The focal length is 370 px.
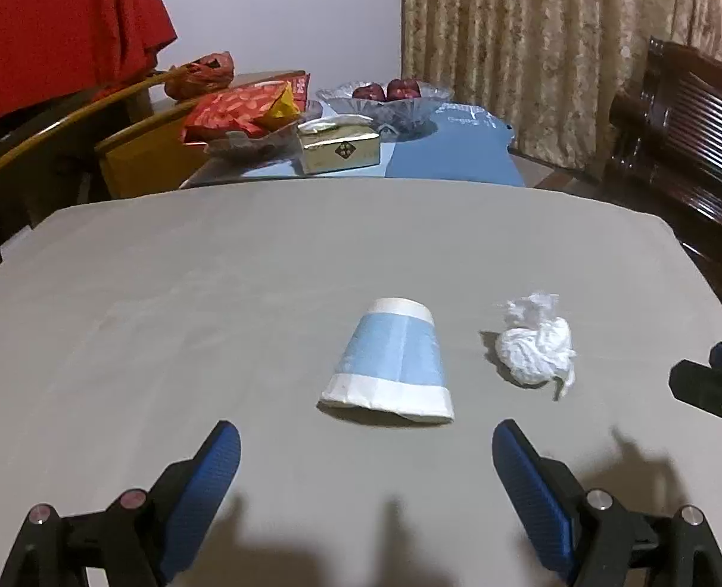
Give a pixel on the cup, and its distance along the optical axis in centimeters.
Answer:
(388, 364), 22.4 centimeters

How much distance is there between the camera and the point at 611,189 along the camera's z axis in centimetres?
108.4

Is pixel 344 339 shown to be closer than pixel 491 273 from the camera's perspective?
Yes

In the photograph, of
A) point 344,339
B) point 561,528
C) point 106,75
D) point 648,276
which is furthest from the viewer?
point 106,75

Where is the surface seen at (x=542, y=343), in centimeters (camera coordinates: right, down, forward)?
(12.8, 3.3, 23.4)

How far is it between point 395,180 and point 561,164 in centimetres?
193.7

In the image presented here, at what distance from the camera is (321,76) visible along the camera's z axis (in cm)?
184.3

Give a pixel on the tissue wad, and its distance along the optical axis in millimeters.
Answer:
[537, 347], 234 millimeters

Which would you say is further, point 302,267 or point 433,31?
point 433,31

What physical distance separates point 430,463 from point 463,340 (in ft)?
0.350

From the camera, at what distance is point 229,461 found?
0.325ft

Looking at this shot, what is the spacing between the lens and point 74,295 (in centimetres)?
37.0

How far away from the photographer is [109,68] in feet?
2.418

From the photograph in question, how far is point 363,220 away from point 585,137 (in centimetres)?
201.6

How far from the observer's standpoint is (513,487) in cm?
8.8

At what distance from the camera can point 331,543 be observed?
17.0cm

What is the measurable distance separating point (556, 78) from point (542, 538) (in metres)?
2.314

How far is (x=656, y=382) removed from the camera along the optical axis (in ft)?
0.743

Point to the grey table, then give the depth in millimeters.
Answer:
[185,275], 370 millimeters

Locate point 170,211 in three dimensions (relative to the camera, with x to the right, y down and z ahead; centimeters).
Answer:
(-29.3, -13.2, 50.2)
